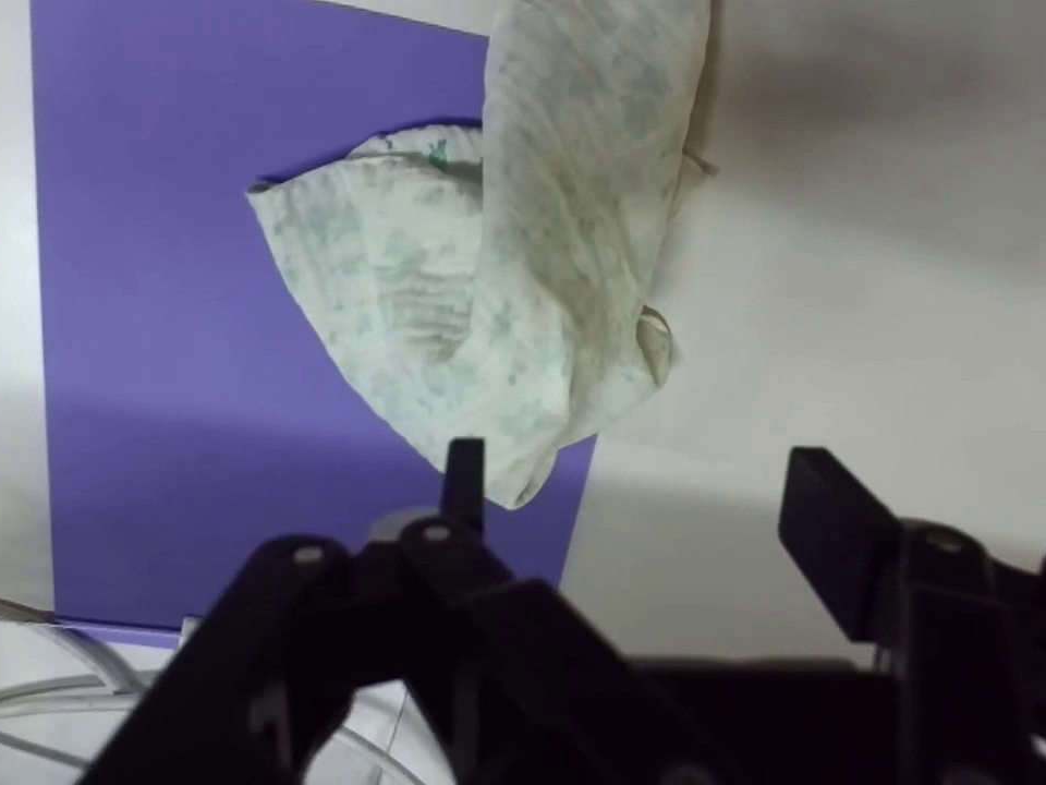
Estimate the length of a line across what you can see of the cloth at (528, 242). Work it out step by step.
True size ≈ 18.1 cm
Endpoints: (345, 378), (687, 127)
Size in pixels = √((687 - 345)² + (378 - 127)²) = 424 px
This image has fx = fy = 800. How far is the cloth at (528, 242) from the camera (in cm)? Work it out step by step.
Depth = focal length × true size / size in pixels = 800 × 18.1 / 424 = 34.2 cm
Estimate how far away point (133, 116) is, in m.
0.329
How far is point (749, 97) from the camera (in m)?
0.339
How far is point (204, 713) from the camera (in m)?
0.085
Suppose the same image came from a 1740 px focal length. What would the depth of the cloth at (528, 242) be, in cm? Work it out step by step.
Depth = focal length × true size / size in pixels = 1740 × 18.1 / 424 = 74.3 cm
